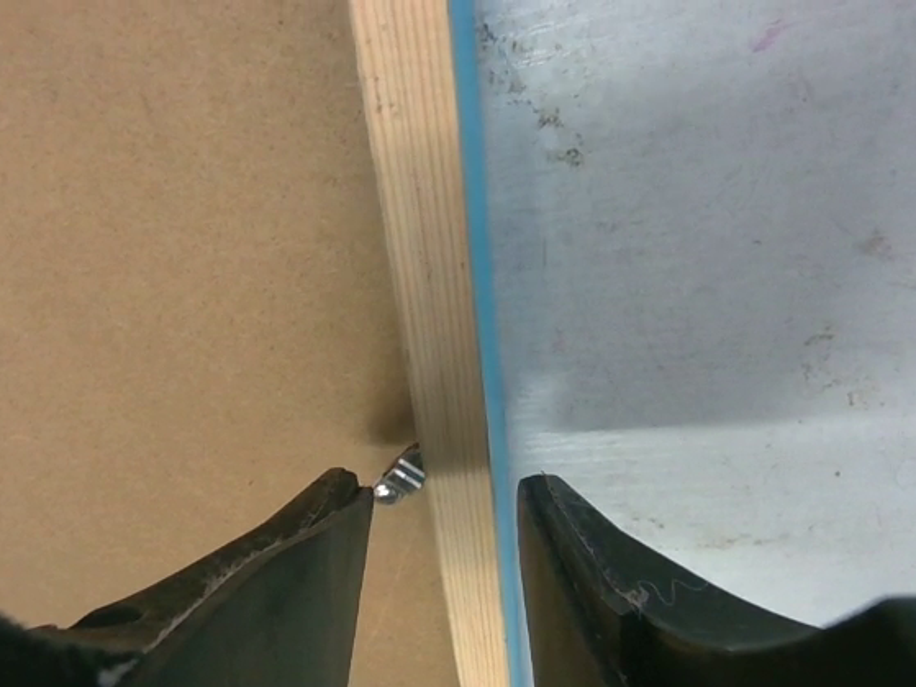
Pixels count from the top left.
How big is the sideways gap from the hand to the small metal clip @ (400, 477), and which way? 0.9 cm to the left
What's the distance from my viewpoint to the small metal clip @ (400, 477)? 16.1 cm
